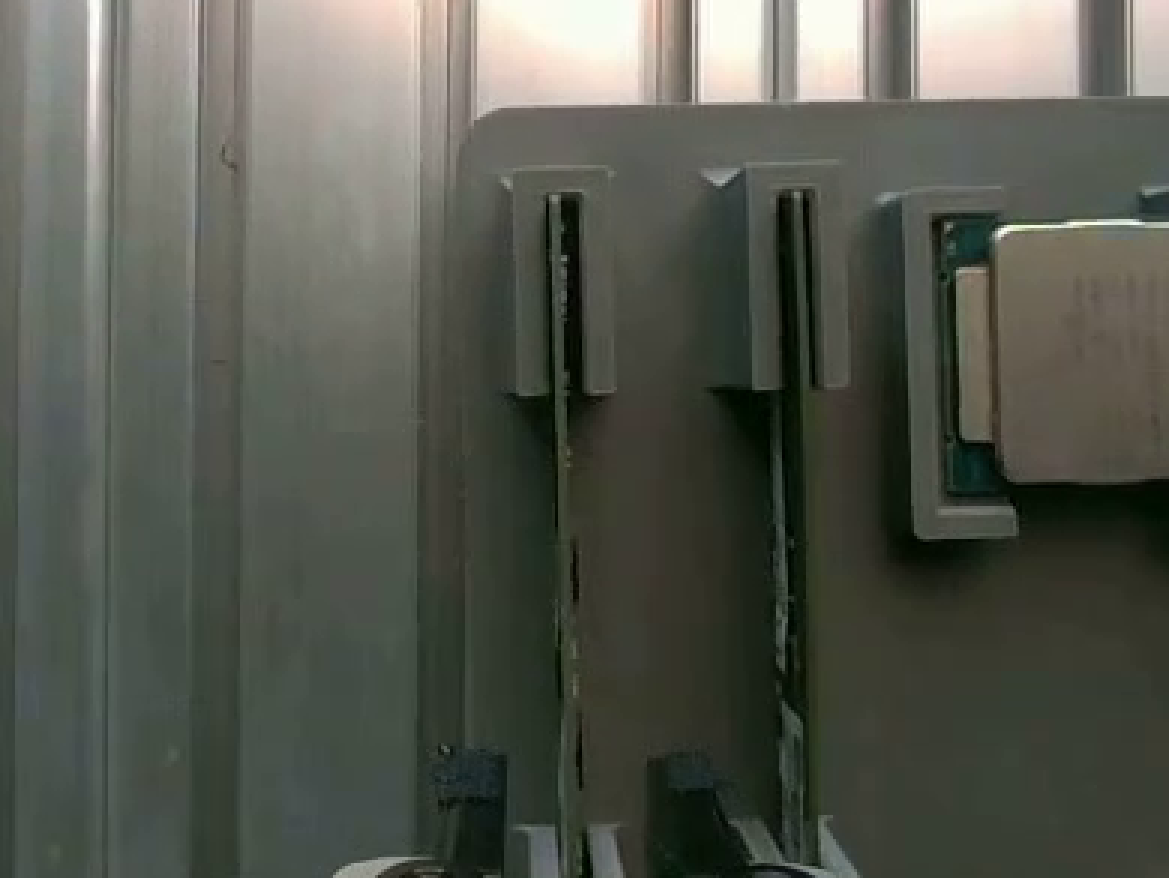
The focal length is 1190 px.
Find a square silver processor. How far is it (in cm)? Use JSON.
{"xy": [1104, 304], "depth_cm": 19.1}
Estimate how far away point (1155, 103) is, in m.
0.209
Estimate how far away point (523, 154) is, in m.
0.206
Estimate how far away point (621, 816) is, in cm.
20.1
